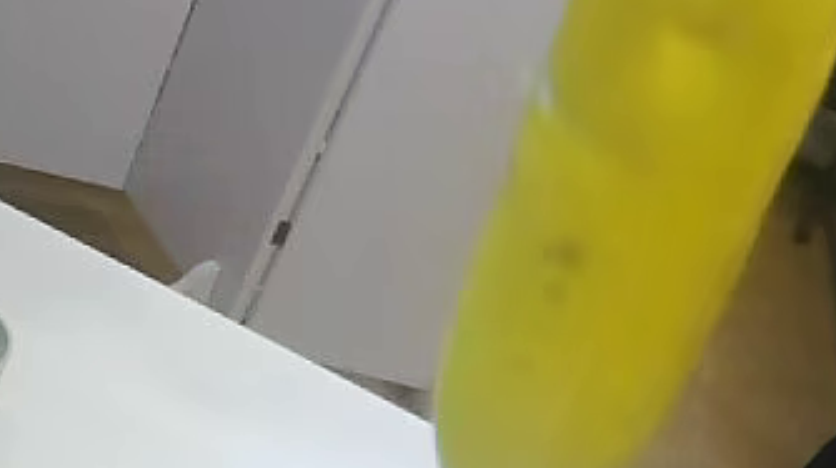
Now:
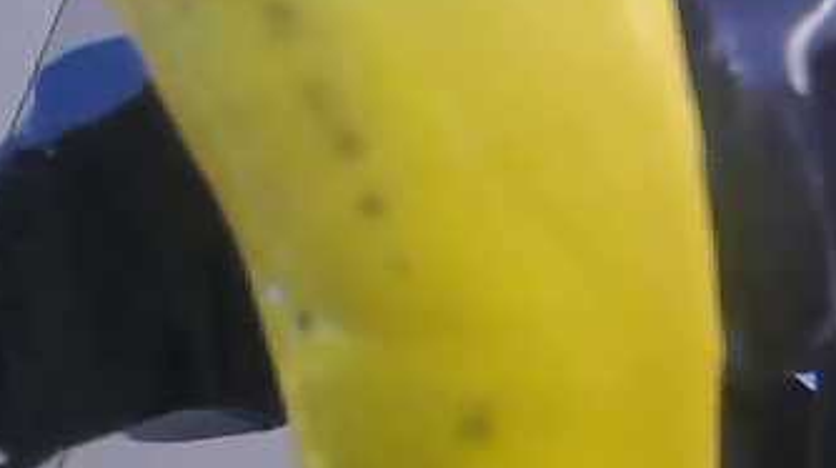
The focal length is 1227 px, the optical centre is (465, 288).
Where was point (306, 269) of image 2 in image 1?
moved
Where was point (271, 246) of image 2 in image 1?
moved
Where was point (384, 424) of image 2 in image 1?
moved
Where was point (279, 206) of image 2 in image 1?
moved
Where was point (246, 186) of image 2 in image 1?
moved
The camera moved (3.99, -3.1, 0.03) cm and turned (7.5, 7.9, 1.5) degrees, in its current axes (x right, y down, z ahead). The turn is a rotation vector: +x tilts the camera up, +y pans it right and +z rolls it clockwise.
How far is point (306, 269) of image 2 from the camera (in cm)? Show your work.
In image 1: it moved, so can't triangulate
Depth by eye ≈ 7.7 cm
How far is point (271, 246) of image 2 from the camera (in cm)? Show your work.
In image 1: it moved, so can't triangulate
Depth by eye ≈ 7.8 cm
